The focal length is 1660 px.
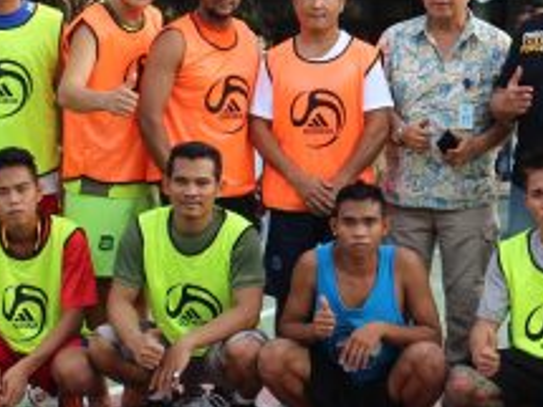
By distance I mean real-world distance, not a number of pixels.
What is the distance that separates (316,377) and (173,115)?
1.24m

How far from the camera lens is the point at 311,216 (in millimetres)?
6734

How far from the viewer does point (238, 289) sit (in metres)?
6.47

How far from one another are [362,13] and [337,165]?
16.5 m

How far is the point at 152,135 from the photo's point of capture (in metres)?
6.63

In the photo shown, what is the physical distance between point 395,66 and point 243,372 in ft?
4.66

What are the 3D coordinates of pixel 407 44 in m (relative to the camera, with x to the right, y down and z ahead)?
(0.56, -0.65, 6.79)

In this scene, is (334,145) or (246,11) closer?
(334,145)

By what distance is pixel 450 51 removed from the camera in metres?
6.71

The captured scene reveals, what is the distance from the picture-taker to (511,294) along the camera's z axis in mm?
6115

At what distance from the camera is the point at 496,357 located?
5.96 metres

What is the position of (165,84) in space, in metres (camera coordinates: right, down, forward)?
(-0.42, -0.47, 6.65)

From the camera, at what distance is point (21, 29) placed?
6.81 metres

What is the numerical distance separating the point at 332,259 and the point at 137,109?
1.01m

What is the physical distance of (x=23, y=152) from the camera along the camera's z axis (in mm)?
6556

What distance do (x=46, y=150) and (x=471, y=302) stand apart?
1.83 meters

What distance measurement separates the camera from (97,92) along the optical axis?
6579mm

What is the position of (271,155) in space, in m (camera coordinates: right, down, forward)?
(0.00, -0.19, 6.70)

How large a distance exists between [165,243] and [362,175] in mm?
848

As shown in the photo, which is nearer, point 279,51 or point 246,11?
point 279,51
